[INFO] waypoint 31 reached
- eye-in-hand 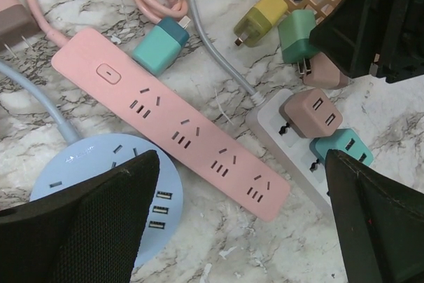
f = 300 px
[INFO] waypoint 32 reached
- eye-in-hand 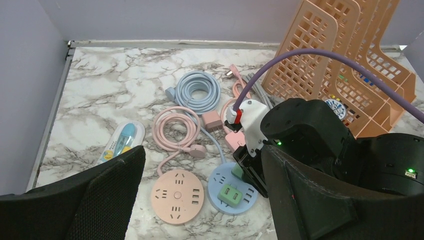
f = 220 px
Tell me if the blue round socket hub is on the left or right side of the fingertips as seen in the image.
right

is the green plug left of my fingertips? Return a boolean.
False

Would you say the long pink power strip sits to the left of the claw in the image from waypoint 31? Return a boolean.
True

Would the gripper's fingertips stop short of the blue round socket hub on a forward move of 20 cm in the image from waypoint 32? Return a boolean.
False

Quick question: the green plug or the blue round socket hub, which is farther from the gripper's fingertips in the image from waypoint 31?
green plug

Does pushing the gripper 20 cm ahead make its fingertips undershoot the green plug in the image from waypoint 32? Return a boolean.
False

